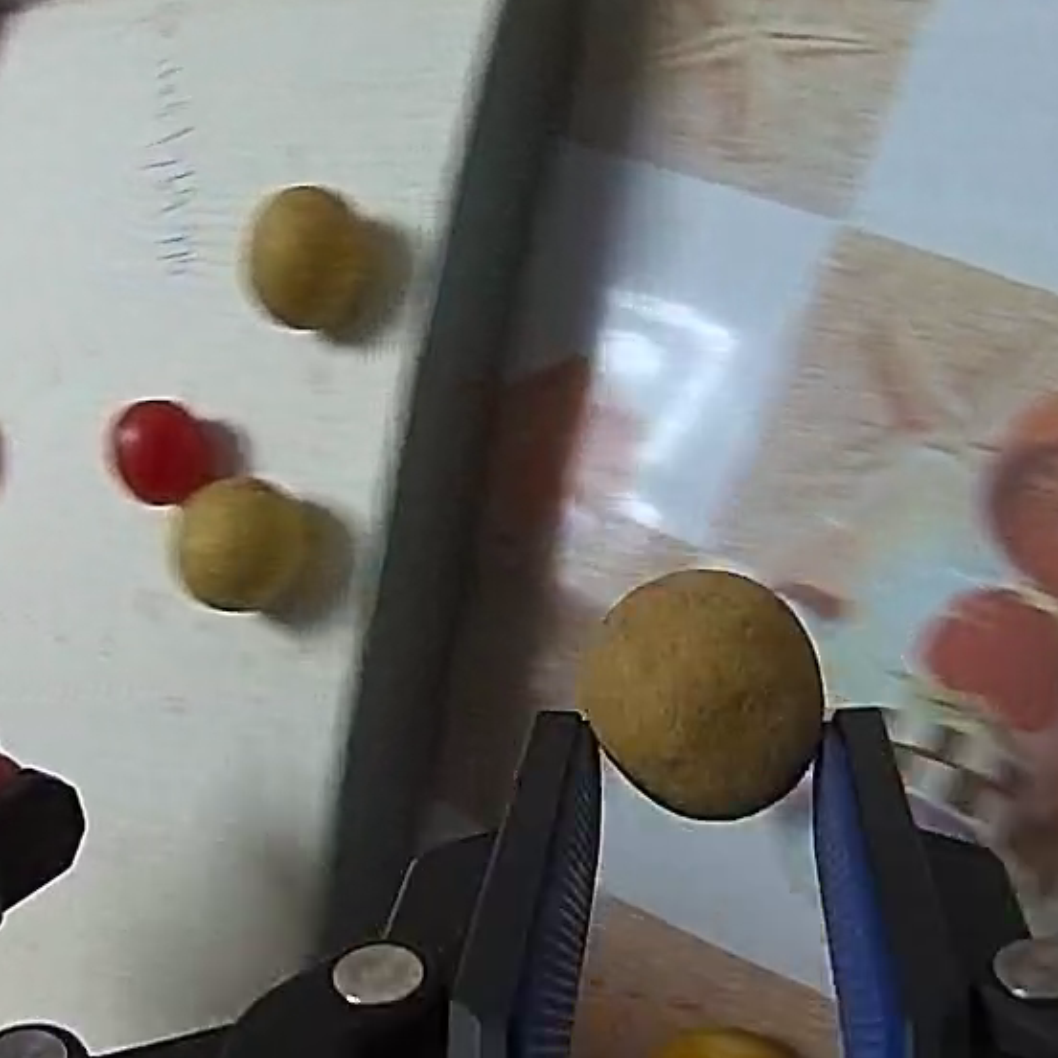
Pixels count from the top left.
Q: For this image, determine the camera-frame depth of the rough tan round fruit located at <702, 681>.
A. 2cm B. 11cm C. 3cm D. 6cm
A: B
